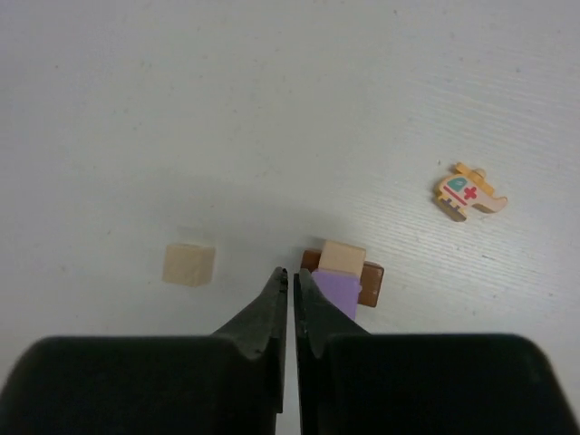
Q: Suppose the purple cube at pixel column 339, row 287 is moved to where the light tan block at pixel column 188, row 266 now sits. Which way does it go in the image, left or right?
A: left
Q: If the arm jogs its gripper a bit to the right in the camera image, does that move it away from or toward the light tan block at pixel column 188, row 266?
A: away from
